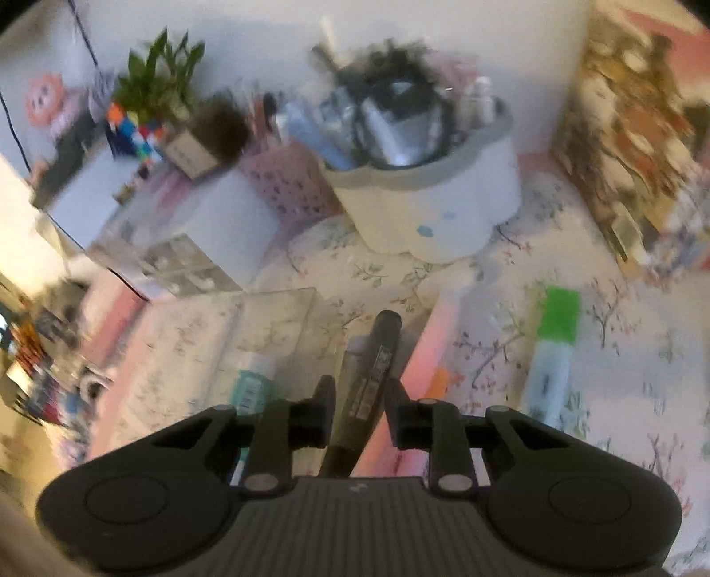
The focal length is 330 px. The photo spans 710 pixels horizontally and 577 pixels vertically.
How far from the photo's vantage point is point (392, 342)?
205mm

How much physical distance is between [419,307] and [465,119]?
0.134m

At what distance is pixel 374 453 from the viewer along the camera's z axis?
162 millimetres

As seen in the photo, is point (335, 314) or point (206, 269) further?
point (206, 269)

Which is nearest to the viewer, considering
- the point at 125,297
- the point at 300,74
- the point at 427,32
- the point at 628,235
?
the point at 628,235

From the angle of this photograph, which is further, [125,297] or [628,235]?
[125,297]

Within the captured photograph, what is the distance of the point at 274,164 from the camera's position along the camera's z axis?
301mm

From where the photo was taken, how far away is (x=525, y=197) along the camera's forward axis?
0.791 feet

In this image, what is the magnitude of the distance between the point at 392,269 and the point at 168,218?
0.253 m

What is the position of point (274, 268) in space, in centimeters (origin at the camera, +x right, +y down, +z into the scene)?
(-8.2, -3.9, 31.8)

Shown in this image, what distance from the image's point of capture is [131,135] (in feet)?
0.920

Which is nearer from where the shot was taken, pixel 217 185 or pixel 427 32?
pixel 427 32

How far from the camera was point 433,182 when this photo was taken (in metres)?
0.182

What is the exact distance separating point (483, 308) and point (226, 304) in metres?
0.254

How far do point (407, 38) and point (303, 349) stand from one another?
11.19 inches

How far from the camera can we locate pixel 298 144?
283mm

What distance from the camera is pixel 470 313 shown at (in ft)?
0.704

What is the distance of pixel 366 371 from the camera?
193 mm

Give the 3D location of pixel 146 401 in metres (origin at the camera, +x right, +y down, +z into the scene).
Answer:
(-0.244, 0.107, 0.314)

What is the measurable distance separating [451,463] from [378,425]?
111 mm

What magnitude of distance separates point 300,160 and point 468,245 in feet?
0.586

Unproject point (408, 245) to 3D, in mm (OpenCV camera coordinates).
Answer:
(38, -47, 244)

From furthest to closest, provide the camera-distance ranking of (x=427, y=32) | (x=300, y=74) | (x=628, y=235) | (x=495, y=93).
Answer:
(x=300, y=74), (x=495, y=93), (x=427, y=32), (x=628, y=235)
